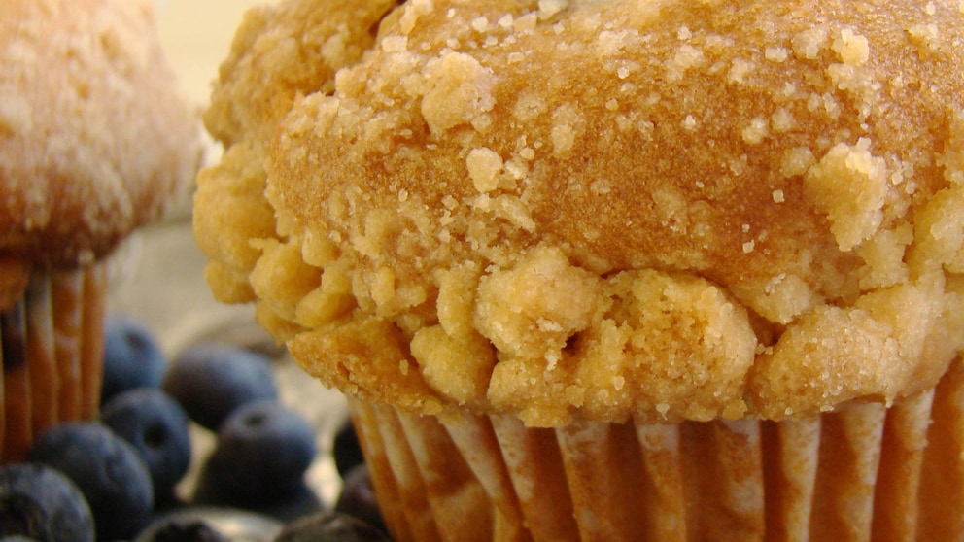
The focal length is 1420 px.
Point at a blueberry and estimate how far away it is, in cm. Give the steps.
Pixel: (260, 455)
Edges: (216, 494), (302, 417)
Apparent size = √((302 - 216)² + (494 - 417)²) = 115 px
True size ≈ 1.5 cm
Depth = focal length × true size / apparent size = 1420 × 1.5 / 115 = 18.5 cm
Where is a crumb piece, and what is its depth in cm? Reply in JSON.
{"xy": [849, 191], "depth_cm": 11.2}
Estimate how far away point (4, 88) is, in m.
0.154
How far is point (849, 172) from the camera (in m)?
0.111
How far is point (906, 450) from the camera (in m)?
0.127
